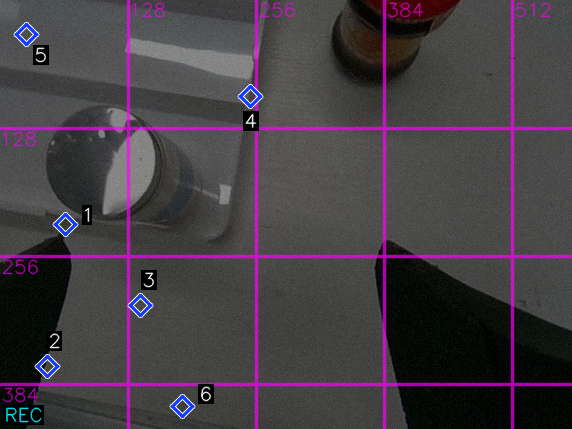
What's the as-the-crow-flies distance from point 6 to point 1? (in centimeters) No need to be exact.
Approx. 17 centimeters.

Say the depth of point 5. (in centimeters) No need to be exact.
Approx. 40 centimeters.

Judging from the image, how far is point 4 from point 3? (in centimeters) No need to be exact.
Approx. 18 centimeters.

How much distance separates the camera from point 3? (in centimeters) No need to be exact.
Approx. 40 centimeters.

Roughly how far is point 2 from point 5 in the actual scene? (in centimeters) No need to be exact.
Approx. 27 centimeters.

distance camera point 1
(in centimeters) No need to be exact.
Approx. 40 centimeters.

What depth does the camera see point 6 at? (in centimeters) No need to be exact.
Approx. 39 centimeters.

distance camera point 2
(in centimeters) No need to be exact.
Approx. 39 centimeters.

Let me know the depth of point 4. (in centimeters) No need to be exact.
Approx. 38 centimeters.

